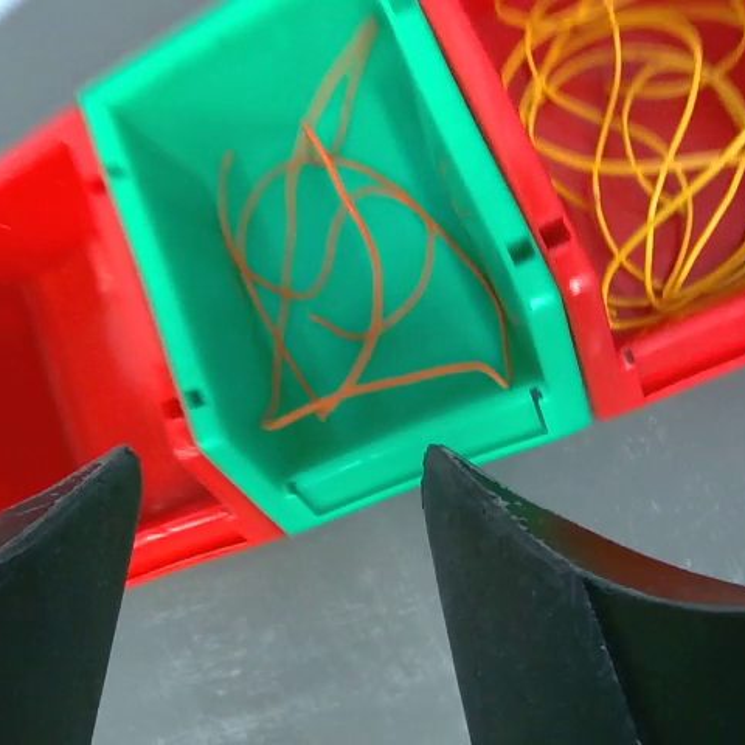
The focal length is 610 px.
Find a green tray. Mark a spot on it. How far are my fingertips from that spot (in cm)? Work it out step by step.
Where the fingertips would meet: pixel (281, 460), depth ≈ 14.9 cm
Green tray: pixel (232, 81), depth ≈ 23.4 cm
Ahead = object depth - fingertip depth = 23.4 - 14.9 = 8.5 cm
Right of the fingertips ≈ -2.1 cm
Down from the fingertips ≈ -13.5 cm
Straight-line distance = √(ahead² + right² + down²) = √(8.5² + (-2.1)² + (-13.5)²) = 16.1 cm
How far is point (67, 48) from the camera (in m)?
0.33
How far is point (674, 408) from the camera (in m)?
0.23
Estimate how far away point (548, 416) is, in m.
0.20
